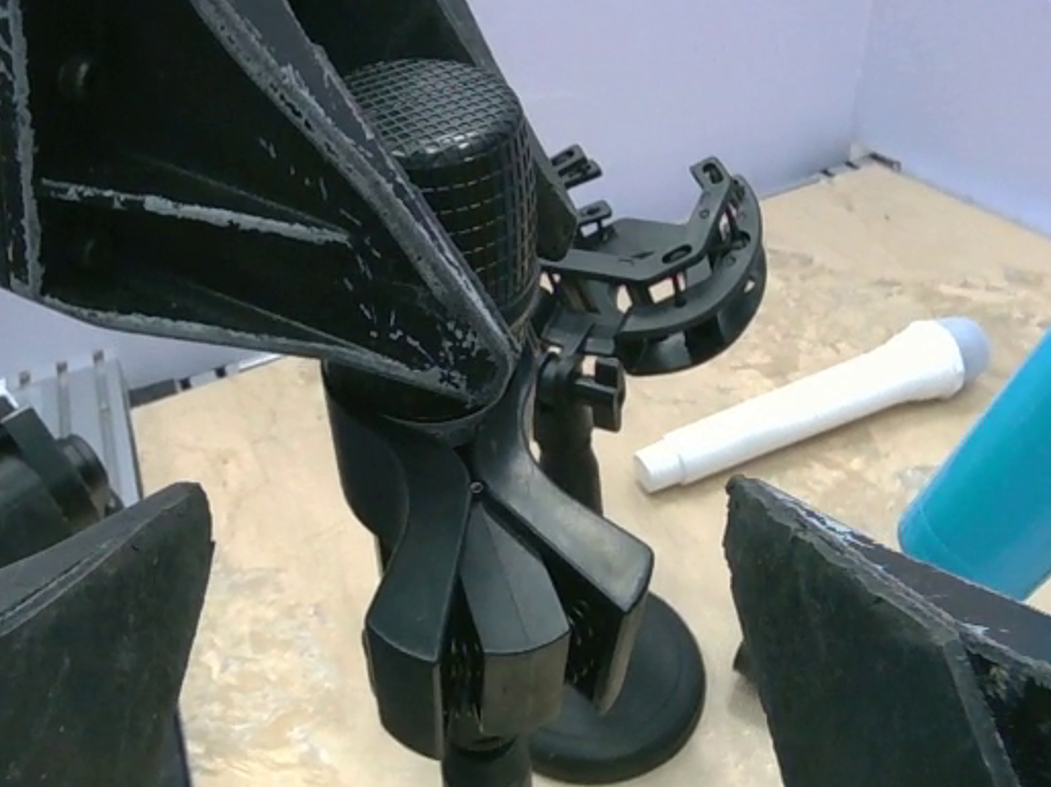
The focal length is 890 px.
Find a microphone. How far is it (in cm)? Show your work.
Position in the image: (931, 358)
Endpoints: (635, 458), (986, 341)
Size in pixels = √((986 − 635)² + (458 − 341)²) = 370 px
Physical size ≈ 23.3 cm
Distance from the camera = focal length × physical size / size in pixels = 890 × 23.3 / 370 = 56.0 cm
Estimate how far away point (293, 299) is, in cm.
14.9
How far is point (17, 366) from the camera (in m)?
0.701
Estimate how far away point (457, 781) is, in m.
0.201
